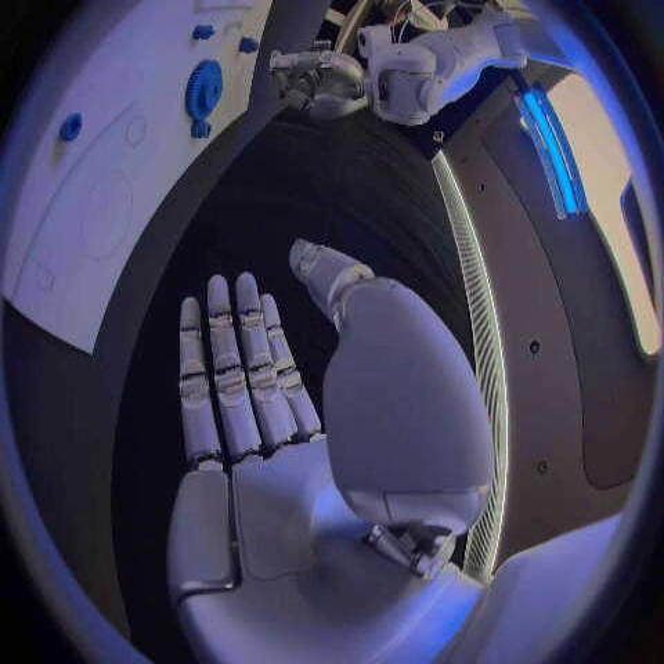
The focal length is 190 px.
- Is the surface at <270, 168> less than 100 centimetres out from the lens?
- Yes
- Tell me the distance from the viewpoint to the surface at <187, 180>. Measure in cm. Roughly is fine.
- I'd estimate 19 centimetres.
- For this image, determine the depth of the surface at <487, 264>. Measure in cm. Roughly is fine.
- 112 centimetres.
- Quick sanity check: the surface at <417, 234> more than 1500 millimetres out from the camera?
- No
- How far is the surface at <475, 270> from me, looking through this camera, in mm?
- Its depth is about 1183 millimetres.
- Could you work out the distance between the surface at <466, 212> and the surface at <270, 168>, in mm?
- About 1761 millimetres.
